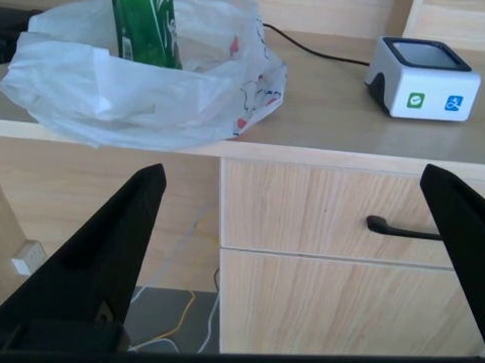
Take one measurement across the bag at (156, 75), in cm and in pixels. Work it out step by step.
True span: about 21.4 cm
Endpoints: (6, 75), (286, 75)
Span in the image = 286 - 6 = 280 px
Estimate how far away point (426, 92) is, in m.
0.36
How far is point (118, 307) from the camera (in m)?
0.09
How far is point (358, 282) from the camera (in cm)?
44.5
